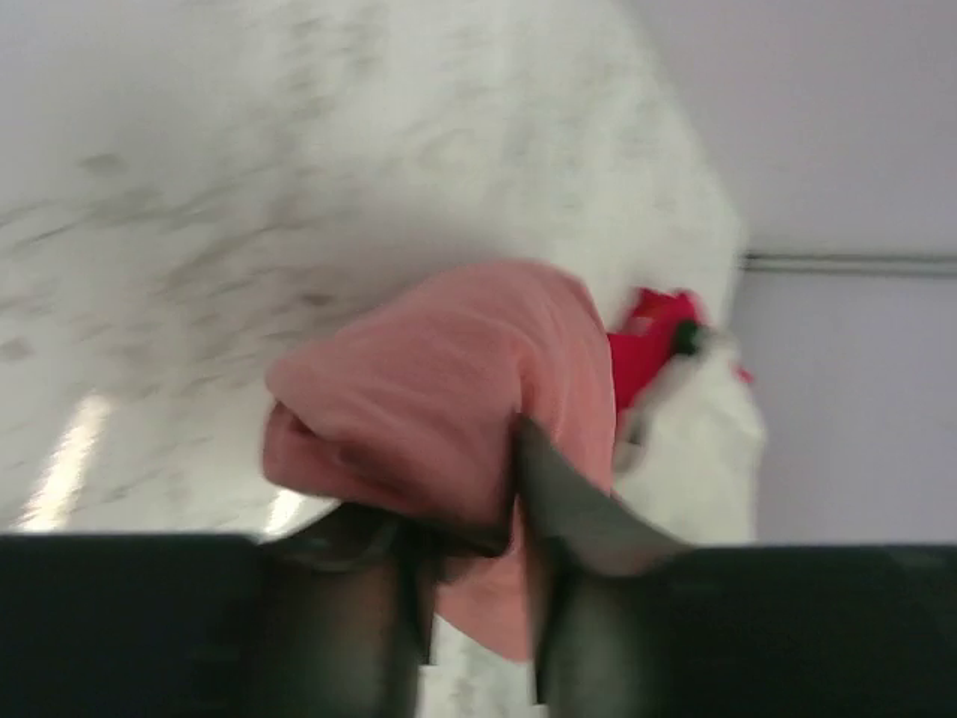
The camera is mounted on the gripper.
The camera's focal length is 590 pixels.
In the photo, the cloth at (394, 415) is found to the left of the gripper.
